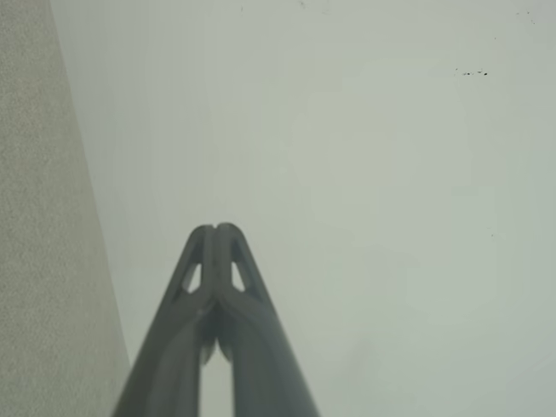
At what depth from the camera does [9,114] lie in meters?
0.23

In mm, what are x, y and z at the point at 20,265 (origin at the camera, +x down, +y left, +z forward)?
(36, 161, 244)

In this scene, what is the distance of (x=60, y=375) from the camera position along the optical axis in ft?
0.97

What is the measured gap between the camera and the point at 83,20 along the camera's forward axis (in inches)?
20.61

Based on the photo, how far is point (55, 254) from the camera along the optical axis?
29.1 cm

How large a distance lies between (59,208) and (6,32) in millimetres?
126

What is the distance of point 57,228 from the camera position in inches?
11.57

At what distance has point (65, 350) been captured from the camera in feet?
1.01

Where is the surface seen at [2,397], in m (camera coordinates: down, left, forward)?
(0.111, 0.161, 0.225)

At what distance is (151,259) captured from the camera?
682 mm

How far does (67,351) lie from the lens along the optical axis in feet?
1.02

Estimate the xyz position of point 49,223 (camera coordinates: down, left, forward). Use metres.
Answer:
(0.011, 0.162, 0.280)

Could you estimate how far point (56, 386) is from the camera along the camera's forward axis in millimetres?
291
